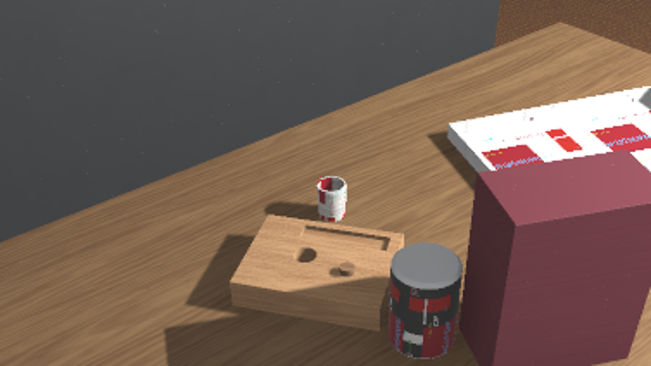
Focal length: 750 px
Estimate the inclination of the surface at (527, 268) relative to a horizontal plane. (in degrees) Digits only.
90
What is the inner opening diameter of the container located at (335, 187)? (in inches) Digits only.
1.4
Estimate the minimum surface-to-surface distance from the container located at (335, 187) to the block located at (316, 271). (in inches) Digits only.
2.0
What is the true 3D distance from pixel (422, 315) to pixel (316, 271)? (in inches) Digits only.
6.3
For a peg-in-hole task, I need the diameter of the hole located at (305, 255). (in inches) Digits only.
1.2
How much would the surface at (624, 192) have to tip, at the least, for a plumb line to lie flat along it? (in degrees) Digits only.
90
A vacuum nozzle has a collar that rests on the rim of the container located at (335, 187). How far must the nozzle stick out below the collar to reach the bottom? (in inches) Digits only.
1.6
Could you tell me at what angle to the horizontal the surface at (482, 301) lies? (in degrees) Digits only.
90
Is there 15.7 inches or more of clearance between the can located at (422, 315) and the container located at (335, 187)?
No.
